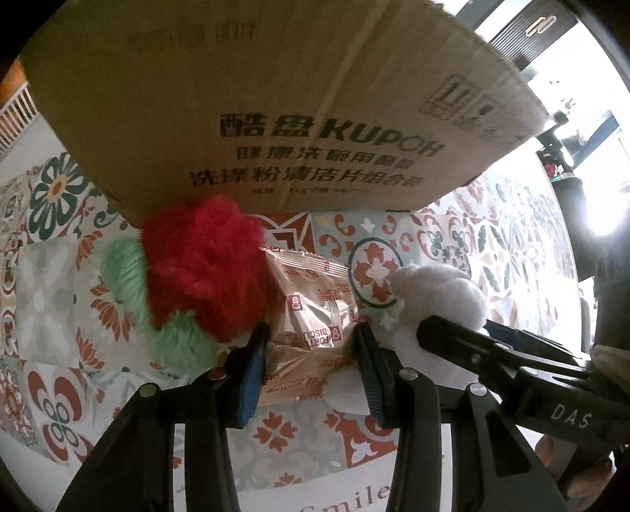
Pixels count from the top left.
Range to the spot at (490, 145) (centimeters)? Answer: 9.3 cm
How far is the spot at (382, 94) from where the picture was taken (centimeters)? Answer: 6.5 cm
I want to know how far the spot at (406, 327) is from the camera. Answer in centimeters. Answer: 13.0 cm
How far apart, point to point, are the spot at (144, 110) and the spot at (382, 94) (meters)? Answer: 0.079 m
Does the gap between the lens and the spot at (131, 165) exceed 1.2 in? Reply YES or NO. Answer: YES
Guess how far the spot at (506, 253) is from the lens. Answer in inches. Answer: 9.6 in
